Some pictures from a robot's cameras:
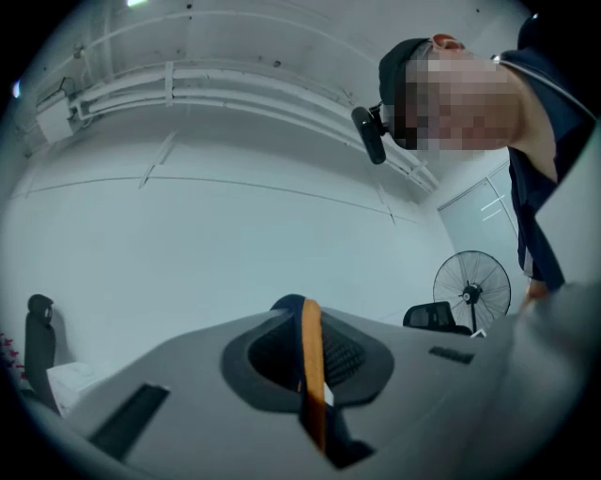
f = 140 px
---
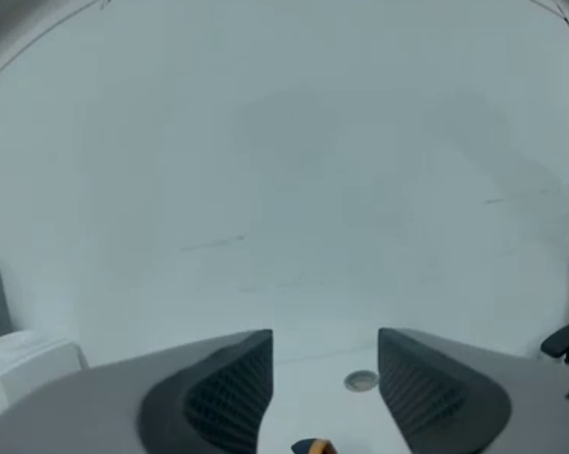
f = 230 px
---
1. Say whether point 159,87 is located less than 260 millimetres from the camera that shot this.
no
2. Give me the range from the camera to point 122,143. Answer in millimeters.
569 millimetres
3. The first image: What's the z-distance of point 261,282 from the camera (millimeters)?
748 millimetres
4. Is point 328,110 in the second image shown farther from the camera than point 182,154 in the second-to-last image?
no
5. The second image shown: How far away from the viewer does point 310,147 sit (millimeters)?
524 millimetres
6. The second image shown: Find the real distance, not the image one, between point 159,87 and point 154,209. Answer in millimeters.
342 millimetres
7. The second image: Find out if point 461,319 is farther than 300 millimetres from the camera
yes
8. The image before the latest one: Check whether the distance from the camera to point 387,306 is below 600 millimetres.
no
